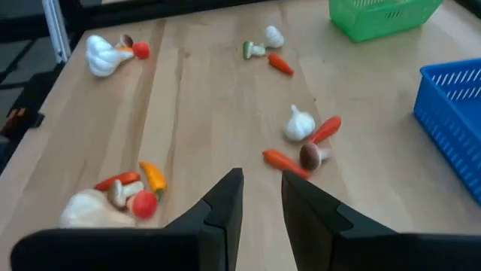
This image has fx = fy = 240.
Edge to edge, the white garlic bulb at (301,124) spans 0.030 metres.
The green basket appears at a camera distance of 0.353 metres.
The camera depth at the white garlic bulb at (301,124) is 0.276 metres.
